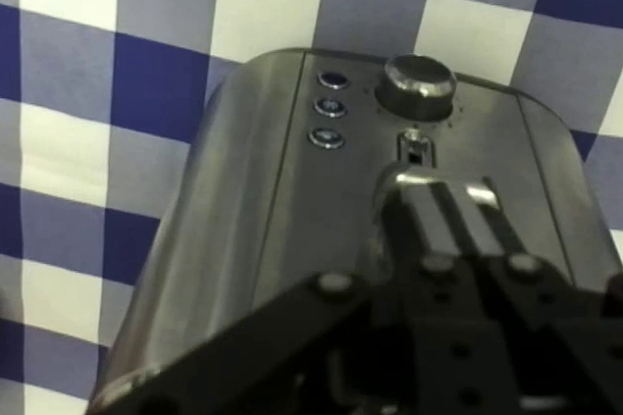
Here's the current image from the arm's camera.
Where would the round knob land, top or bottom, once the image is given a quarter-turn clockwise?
bottom
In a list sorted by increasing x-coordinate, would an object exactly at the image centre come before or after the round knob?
before
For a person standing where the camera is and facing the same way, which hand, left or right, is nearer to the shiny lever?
right
